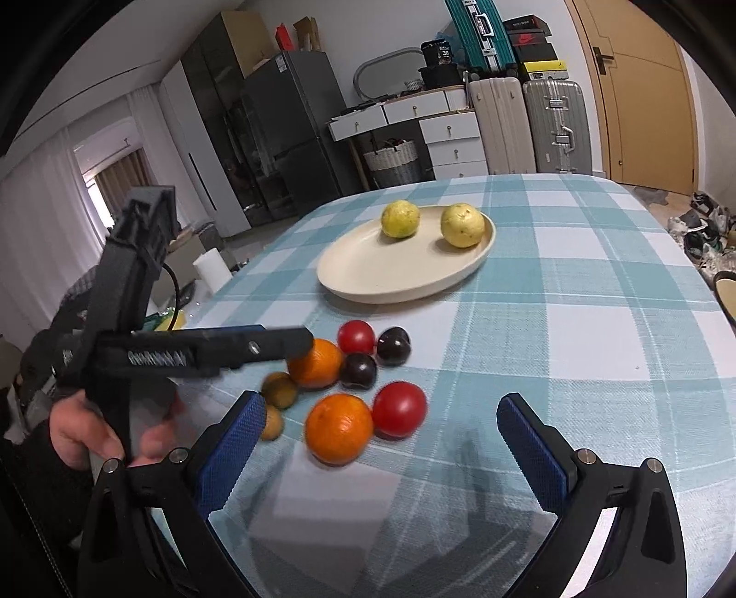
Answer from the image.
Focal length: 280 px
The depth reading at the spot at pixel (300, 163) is 1.870 metres.
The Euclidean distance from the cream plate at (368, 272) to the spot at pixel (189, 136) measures 3.369 metres.
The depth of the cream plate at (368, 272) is 0.313 metres.
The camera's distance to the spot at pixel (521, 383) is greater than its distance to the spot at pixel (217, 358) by 0.037 metres.
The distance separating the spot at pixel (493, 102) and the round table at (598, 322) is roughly 1.574 metres.
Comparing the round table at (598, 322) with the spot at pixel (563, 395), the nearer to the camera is the spot at pixel (563, 395).
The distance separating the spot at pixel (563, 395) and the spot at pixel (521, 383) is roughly 0.029 metres.
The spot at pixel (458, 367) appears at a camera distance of 0.182 metres.
